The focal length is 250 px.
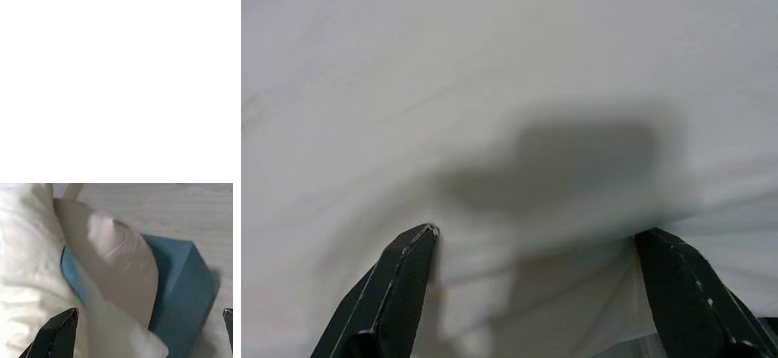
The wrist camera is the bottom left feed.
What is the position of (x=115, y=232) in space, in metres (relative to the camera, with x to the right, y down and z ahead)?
(-0.001, -0.053, 0.343)

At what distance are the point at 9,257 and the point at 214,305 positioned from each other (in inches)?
19.91

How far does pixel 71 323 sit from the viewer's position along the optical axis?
0.104 meters

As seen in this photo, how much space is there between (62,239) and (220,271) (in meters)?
0.487

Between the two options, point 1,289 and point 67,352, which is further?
point 1,289

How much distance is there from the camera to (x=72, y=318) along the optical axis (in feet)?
0.354

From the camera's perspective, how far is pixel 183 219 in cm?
81.6

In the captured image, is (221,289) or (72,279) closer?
(72,279)

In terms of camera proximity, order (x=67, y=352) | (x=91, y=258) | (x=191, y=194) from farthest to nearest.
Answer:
(x=191, y=194), (x=91, y=258), (x=67, y=352)

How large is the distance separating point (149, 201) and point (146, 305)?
651 mm

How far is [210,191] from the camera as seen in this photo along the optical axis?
2.671ft

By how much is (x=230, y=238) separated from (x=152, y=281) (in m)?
0.398

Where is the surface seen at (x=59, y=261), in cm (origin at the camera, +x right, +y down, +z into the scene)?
(-5.7, -0.9, 24.6)

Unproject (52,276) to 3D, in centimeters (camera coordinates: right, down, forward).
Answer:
(-6.0, 0.6, 23.2)

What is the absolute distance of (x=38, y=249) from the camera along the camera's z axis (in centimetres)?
24.7

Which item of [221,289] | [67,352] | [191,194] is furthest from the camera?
[191,194]

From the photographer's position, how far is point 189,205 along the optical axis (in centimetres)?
82.6

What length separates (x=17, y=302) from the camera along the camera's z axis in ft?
0.695

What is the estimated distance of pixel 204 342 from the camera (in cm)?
56.2

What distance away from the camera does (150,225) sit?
88.4 centimetres

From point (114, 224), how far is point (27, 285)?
0.542 ft

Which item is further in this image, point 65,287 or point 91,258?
point 91,258

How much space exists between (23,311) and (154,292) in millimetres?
240
